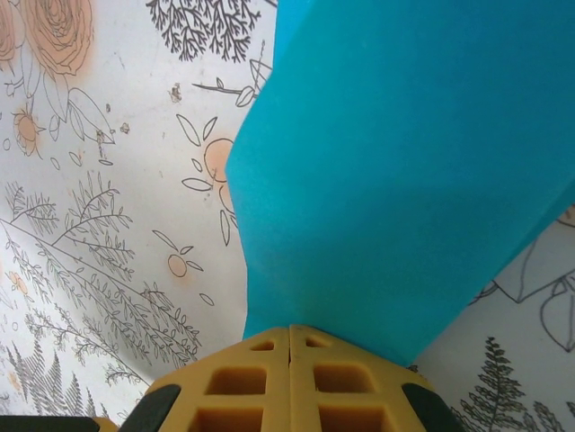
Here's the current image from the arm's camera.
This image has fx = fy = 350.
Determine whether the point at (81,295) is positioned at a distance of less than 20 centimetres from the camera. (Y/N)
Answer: Y
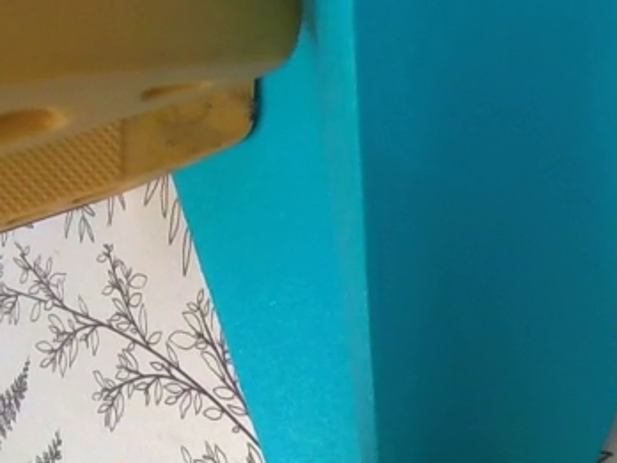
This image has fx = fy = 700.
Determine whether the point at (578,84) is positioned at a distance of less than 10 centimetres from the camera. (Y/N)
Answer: Y
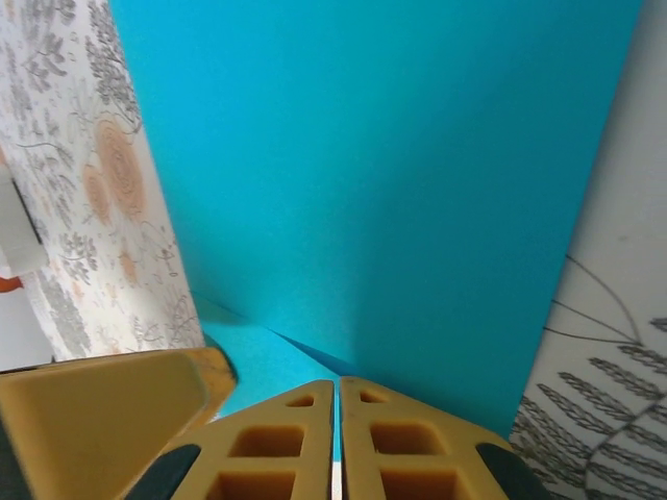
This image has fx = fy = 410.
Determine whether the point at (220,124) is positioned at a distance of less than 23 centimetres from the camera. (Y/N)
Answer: Y
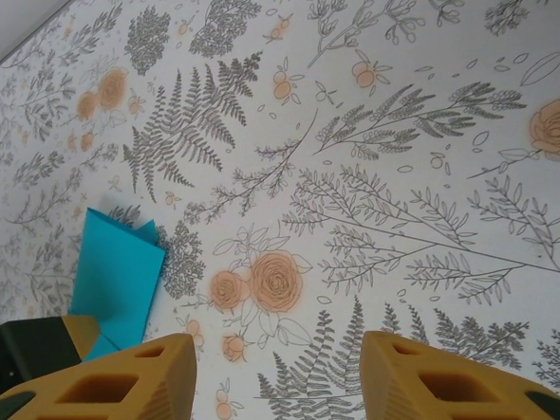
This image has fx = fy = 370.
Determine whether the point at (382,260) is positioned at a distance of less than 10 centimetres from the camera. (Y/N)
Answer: N
